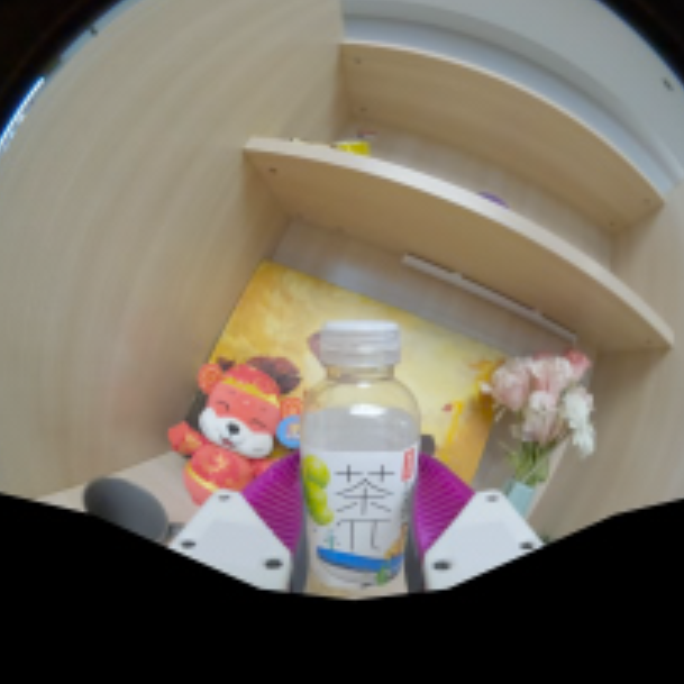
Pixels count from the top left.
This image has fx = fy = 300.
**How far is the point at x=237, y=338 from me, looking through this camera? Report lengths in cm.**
50.1

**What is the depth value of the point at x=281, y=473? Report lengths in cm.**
12.1

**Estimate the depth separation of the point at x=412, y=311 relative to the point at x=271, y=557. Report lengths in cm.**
46.1

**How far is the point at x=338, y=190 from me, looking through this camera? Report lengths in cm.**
36.8

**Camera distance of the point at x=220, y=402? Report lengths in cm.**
37.4

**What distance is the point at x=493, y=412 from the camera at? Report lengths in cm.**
44.1

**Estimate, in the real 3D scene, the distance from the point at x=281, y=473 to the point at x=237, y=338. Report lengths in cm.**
41.7

